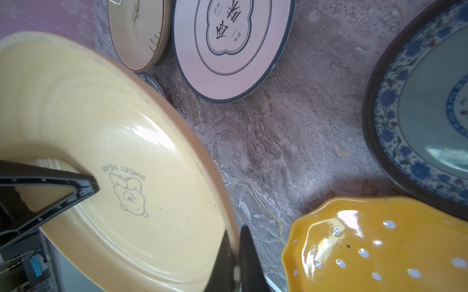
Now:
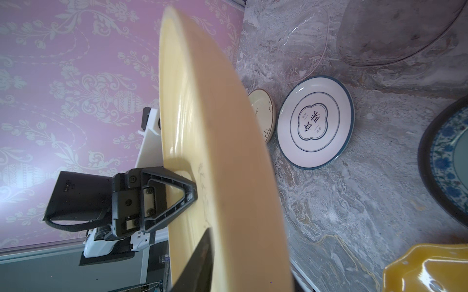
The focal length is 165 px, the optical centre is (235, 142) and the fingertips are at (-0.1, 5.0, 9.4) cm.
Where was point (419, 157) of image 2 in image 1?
[368, 88]
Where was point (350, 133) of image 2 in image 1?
[282, 47]
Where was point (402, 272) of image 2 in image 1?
[310, 223]
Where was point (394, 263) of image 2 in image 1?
[304, 216]
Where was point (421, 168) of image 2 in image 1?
[365, 104]
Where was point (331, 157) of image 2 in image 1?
[250, 85]
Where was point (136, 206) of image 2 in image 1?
out of view
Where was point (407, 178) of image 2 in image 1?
[338, 117]
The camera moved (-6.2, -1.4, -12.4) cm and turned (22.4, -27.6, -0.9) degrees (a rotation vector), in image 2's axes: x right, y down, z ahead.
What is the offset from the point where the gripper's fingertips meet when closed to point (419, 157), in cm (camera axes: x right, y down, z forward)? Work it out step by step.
In image 1: (368, 88)
Lens distortion: small
With the camera's turn undone = (368, 88) rotated by (-22.4, 27.6, 0.9) degrees = (584, 144)
Parallax in x = 584 − 419 = 165 px
Pixels from centre = 584 − 235 = 349 px
Depth = (focal length × move right − pixels from centre × move ahead) ÷ parallax = (165 × (-6.2) − 349 × (-12.4)) ÷ 165 = (-1023 − (-4327.6)) ÷ 165 = 3304.6 ÷ 165 = 20.0 cm
Right of the camera ≈ 22.4 cm
Down from the camera ≈ 1.7 cm
Offset = (right, down, depth) − fingertips = (22.4, 1.7, 20.0) − (-0.1, 5.0, 9.4) = (22.5, -3.3, 10.6) cm
Is that point where the fingertips would close? no
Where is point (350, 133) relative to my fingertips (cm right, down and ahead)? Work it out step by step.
In image 1: (282, 47)
Lens distortion: small, but non-square pixels can throw off triangulation
Depth ≈ 26.7 cm
Right of the camera = (x − centre x) × depth ÷ focal length = (350 − 235) × 26.7 ÷ 165 = 18.6 cm
Down from the camera = (y − centre y) × depth ÷ focal length = (133 − 142) × 26.7 ÷ 165 = -1.5 cm
Offset = (right, down, depth) − fingertips = (18.6, -1.5, 26.7) − (-0.1, 5.0, 9.4) = (18.7, -6.5, 17.3) cm
Is that point where the fingertips would close? no
